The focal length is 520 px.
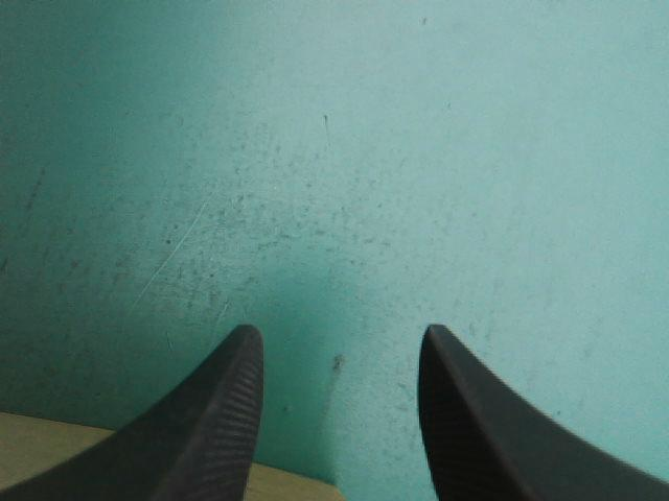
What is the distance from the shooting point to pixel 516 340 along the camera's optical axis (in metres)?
0.305

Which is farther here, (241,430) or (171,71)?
(171,71)

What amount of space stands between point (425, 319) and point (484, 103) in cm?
13.6

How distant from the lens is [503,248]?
309mm

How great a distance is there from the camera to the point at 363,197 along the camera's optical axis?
0.306m

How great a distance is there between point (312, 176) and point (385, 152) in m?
0.046

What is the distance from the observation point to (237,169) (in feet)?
0.988

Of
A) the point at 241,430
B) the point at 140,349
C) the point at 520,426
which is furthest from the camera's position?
the point at 140,349

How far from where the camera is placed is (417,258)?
30.5 cm

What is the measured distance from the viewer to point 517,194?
313mm

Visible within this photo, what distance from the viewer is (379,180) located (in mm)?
308

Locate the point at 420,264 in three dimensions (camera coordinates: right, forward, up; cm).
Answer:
(5.2, 30.5, -2.3)

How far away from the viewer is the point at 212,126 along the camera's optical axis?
30.2cm

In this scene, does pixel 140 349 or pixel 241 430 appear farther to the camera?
pixel 140 349

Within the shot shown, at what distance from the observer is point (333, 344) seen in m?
0.296

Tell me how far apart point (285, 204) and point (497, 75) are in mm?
152

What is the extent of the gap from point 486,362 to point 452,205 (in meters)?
0.094

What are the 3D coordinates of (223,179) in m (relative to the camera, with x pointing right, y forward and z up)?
(-0.064, 0.300, 0.027)

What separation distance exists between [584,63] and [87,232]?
313 millimetres

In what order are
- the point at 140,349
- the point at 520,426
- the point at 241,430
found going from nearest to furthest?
the point at 520,426 < the point at 241,430 < the point at 140,349

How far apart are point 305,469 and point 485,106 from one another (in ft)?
0.776

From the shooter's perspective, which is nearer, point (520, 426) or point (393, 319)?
point (520, 426)

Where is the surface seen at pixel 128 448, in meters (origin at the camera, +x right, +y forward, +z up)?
(-0.028, 0.071, -0.030)
